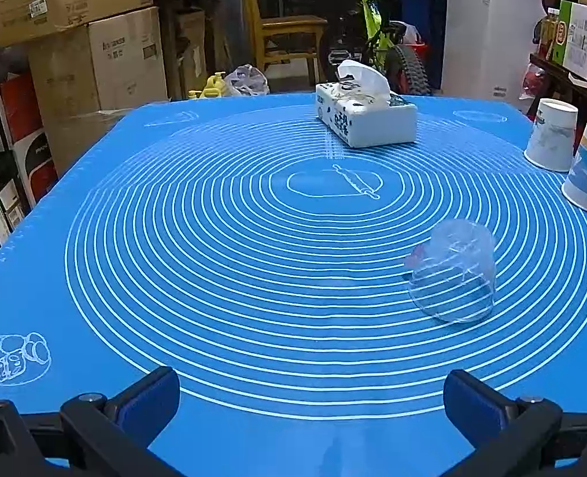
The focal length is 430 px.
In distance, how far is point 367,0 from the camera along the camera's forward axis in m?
1.406

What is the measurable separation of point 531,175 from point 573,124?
0.304 ft

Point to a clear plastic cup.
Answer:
(453, 277)

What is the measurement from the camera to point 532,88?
1.306 meters

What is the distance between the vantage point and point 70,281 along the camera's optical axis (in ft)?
1.064

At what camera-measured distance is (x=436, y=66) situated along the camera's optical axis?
2.130 m

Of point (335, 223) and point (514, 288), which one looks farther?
point (335, 223)

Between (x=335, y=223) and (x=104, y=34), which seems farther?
(x=104, y=34)

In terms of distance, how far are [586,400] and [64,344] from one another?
1.135ft

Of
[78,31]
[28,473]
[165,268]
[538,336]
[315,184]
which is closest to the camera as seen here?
[28,473]

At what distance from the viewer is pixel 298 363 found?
251 mm

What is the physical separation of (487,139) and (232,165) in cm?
34.4

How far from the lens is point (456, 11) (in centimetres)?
171.6

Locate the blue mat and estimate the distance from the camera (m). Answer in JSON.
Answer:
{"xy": [198, 297], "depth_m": 0.304}

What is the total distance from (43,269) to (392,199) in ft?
1.090

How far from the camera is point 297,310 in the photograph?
0.948 ft

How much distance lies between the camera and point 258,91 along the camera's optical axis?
196.7 cm

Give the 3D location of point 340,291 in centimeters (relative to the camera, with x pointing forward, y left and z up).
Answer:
(30.4, -3.3, -3.7)

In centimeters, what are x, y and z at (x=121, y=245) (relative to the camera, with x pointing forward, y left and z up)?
(36.4, 15.2, -0.4)
